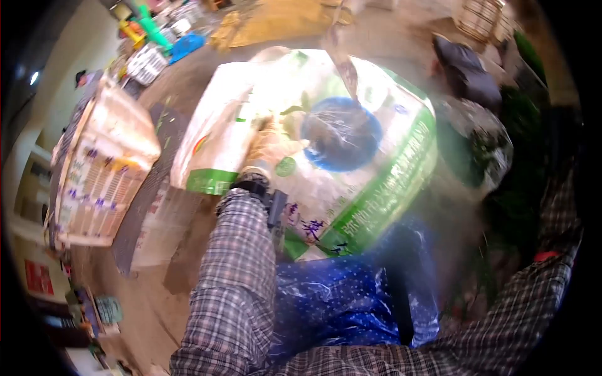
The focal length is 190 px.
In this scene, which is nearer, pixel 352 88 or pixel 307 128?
pixel 352 88

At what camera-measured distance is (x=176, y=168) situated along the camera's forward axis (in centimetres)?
51.2

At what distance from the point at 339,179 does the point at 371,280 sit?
8.37 inches

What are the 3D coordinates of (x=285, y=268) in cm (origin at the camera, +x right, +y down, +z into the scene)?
(-1.9, 16.0, 31.1)

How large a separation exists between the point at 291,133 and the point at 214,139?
0.601 feet

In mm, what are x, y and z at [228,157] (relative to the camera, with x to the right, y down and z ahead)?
(-136, -40, 370)

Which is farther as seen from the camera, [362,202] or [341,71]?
[362,202]

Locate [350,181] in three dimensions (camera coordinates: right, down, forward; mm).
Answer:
(106, 9, 368)

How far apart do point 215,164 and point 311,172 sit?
7.77 inches

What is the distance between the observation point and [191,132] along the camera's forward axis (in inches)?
22.91

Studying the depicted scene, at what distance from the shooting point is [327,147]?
41.3 centimetres

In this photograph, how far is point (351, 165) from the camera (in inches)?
15.01

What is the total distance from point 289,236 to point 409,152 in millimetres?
314

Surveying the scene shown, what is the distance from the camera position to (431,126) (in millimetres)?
383

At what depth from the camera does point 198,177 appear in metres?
0.387

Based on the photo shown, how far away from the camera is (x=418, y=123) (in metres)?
0.377

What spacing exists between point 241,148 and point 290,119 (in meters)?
0.149

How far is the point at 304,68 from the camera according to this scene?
0.440 m

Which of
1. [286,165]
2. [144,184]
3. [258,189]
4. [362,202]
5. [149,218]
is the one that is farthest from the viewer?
[149,218]

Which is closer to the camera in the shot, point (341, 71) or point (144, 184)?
point (341, 71)

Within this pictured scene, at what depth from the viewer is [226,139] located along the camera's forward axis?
0.379 m

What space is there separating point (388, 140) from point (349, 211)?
0.169 meters

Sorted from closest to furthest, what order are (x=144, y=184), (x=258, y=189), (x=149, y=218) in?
(x=258, y=189), (x=144, y=184), (x=149, y=218)
